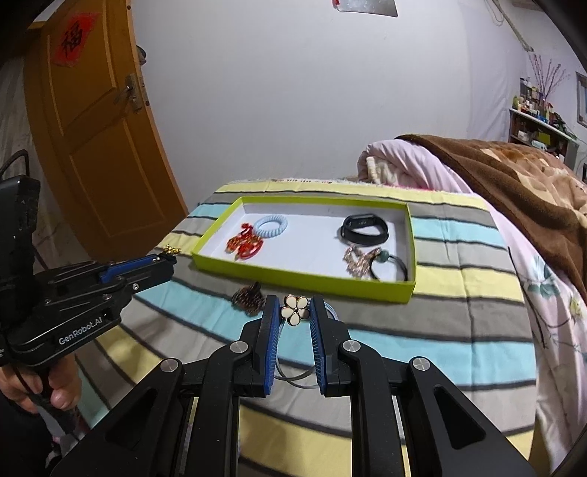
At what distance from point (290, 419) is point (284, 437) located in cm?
1.7

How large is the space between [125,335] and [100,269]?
0.150 meters

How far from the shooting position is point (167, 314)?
24.9 cm

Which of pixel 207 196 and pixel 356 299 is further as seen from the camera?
pixel 207 196

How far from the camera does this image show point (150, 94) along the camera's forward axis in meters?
0.940

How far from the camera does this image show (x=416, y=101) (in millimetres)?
1116

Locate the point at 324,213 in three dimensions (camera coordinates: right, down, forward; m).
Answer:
(0.049, -0.039, 0.354)

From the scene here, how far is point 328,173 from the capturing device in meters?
1.382

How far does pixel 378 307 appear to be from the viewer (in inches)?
8.58

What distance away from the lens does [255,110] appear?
3.637ft

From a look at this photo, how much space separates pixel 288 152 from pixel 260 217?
3.306 feet

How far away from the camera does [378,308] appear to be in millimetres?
216

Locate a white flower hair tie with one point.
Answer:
(295, 309)

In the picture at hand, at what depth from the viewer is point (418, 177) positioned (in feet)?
1.695

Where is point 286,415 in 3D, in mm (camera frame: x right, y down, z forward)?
(-5, 146, 148)

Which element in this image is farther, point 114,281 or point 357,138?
point 357,138

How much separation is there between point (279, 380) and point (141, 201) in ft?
3.866

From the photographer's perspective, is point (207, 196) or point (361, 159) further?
point (207, 196)
